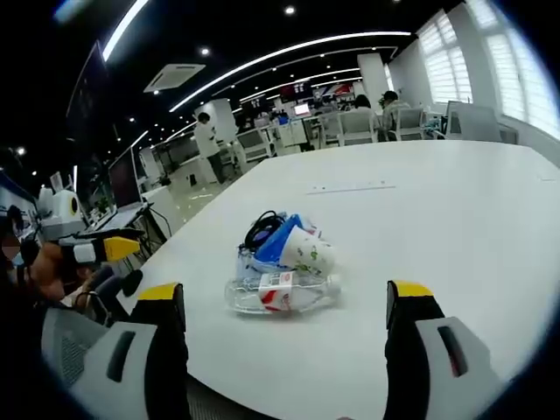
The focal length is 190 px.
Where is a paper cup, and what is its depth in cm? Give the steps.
Position in the image: (306, 253)
Opposite edges: (301, 270), (318, 238)
Size in pixels = √((318 - 301)² + (270 - 238)²) = 36 px
Physical size ≈ 5.6 cm
Depth = focal length · physical size / size in pixels = 190 · 5.6 / 36 = 29.6 cm
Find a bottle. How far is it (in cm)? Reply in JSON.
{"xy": [289, 290], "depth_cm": 23.3}
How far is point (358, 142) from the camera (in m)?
2.163
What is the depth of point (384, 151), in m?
0.780
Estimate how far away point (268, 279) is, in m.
0.256
